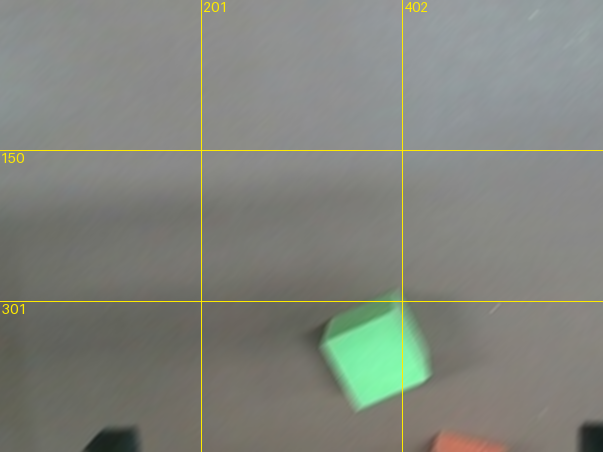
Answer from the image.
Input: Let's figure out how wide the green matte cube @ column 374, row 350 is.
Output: 67 millimeters
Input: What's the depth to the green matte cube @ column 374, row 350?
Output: 558 millimeters
